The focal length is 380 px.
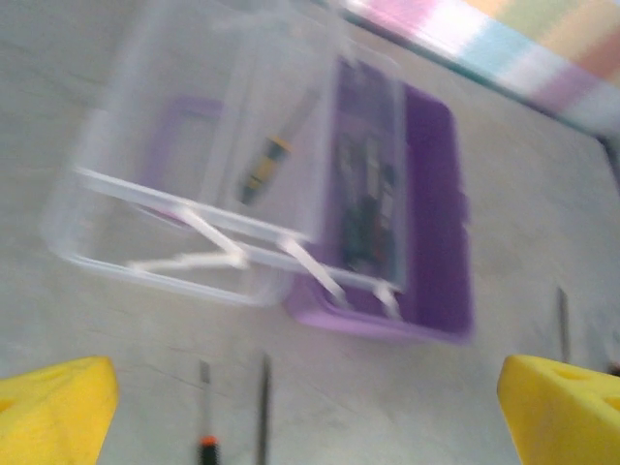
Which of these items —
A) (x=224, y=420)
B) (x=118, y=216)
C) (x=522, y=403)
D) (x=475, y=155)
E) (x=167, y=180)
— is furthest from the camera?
(x=475, y=155)

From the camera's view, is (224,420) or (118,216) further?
(118,216)

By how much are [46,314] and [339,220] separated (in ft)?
0.84

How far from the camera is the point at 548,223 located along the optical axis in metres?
0.55

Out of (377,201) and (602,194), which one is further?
(602,194)

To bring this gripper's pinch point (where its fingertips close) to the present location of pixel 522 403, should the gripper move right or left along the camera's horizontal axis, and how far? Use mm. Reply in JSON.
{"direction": "right", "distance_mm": 48}

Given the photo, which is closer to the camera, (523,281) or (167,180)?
(167,180)

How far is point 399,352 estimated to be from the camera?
14.11 inches

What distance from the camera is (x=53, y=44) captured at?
0.33 m

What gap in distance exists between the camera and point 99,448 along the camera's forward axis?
8.8cm

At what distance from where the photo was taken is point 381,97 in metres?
0.37

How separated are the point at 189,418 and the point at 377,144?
32.4cm

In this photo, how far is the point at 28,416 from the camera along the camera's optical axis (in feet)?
0.21

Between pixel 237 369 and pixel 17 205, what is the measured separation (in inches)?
7.85

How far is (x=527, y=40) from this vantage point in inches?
22.60

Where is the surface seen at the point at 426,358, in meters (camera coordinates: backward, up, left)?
(-0.368, -0.122, -0.119)

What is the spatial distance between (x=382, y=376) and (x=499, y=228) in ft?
0.91

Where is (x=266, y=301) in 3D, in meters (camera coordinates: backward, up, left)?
(-0.323, -0.058, 0.032)

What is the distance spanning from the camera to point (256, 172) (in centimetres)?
26.2

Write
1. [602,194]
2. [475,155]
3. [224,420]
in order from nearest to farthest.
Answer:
[224,420] < [475,155] < [602,194]

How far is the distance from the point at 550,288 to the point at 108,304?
51.2 cm

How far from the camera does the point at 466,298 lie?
32.6 cm

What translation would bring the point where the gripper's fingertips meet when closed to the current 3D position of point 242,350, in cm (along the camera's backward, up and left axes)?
(-20.6, -5.6, 4.9)

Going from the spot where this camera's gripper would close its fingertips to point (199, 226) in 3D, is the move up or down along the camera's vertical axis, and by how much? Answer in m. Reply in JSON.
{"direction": "up", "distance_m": 0.039}

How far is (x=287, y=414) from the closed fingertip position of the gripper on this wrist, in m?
0.23

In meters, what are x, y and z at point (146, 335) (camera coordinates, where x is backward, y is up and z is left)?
(-0.273, -0.074, 0.114)

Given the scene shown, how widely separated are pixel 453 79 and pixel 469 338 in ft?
1.46
